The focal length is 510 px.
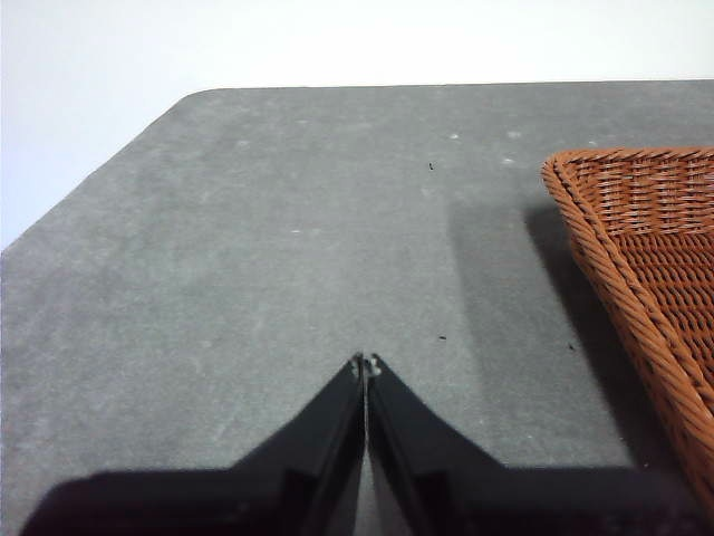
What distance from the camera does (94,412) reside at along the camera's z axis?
264mm

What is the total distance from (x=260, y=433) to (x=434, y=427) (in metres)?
0.179

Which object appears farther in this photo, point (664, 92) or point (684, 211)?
point (664, 92)

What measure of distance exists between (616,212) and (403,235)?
0.504 ft

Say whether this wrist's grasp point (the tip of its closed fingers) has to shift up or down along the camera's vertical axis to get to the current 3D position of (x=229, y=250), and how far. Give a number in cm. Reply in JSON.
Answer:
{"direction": "up", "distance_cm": 4.0}

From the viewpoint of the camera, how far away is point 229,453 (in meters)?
0.241

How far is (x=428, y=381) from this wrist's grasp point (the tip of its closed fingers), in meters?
0.150

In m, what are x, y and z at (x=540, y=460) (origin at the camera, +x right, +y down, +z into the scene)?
(0.080, 0.088, 0.234)

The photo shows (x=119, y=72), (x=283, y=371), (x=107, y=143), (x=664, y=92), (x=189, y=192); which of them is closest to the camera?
(x=283, y=371)

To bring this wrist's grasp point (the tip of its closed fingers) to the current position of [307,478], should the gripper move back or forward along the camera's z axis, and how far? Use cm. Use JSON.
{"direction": "back", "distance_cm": 6.7}

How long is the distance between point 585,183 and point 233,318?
0.844ft

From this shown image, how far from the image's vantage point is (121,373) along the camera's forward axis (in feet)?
0.936

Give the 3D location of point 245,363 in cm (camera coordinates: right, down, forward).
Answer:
(-6.8, 5.4, 28.9)

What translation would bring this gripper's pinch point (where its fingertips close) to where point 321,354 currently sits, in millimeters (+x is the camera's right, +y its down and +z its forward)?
(-25, 23, 160)

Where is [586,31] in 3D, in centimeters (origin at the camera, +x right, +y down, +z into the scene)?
(29.2, -31.3, 67.3)

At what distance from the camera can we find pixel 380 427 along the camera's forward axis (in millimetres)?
99

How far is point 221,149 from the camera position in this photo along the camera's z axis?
547 millimetres

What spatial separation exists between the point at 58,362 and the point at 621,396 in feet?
1.020

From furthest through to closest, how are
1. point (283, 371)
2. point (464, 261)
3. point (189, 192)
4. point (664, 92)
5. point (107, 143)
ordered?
point (107, 143) → point (664, 92) → point (189, 192) → point (464, 261) → point (283, 371)

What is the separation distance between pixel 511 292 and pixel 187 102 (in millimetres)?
557

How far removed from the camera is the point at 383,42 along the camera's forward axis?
26.91 inches

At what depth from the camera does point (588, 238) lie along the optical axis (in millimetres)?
271

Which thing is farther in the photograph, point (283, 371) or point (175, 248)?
point (175, 248)

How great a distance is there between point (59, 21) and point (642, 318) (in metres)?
0.779

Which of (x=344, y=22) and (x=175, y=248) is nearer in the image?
(x=175, y=248)

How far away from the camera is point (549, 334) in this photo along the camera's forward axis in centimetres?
30.1

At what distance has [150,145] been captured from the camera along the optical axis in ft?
1.861
